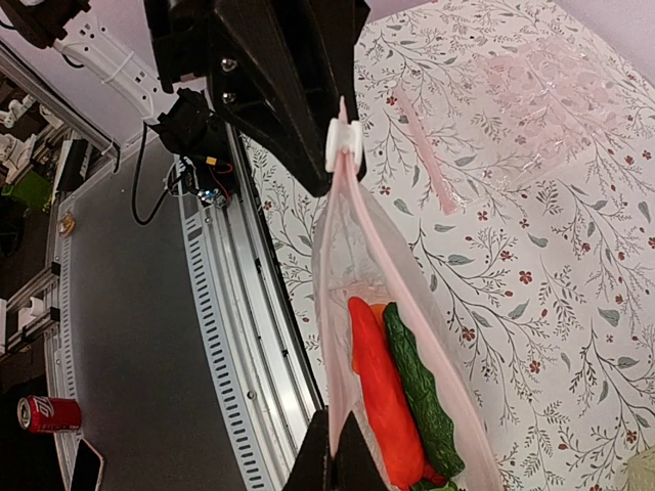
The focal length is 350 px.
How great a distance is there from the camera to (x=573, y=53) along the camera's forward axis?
1.471ft

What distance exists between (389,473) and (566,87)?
0.582 m

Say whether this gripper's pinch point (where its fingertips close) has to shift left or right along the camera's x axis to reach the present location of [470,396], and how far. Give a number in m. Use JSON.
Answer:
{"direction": "right", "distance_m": 0.153}

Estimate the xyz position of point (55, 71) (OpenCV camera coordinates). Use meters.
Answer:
(-0.534, -0.338, 0.478)

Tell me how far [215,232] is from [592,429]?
0.571 metres

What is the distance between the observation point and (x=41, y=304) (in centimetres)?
61.3

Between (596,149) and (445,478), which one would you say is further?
(596,149)

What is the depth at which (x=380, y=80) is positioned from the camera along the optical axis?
0.537m

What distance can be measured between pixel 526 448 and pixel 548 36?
2.166ft

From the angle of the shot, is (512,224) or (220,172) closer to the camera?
(512,224)

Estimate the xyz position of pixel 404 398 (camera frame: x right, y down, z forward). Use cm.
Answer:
(6.4, 13.0, 27.0)

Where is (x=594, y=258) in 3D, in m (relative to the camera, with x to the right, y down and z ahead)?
(0.323, 0.018, 0.341)

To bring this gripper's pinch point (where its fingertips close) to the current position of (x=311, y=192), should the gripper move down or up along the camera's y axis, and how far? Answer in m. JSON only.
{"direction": "up", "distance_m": 0.071}

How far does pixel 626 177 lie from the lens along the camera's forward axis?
1.166 ft

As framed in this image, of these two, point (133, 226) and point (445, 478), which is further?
point (133, 226)

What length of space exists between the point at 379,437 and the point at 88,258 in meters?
0.651

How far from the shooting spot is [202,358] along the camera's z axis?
0.446 m

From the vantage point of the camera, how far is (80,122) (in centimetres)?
58.3

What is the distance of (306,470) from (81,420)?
0.661 meters

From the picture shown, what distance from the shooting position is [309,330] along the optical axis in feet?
1.376

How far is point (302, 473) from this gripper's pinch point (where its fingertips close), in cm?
3.3

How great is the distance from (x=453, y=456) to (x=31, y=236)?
3.118 meters

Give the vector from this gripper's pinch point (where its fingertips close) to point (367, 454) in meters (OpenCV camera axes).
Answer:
(0.007, -0.005, -0.025)

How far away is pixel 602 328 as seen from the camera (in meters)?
0.310

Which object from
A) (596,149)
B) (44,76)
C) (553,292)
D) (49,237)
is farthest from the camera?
(49,237)

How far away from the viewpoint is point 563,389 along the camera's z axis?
0.995ft

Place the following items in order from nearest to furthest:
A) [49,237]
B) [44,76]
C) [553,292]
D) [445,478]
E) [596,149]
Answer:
1. [445,478]
2. [553,292]
3. [596,149]
4. [44,76]
5. [49,237]
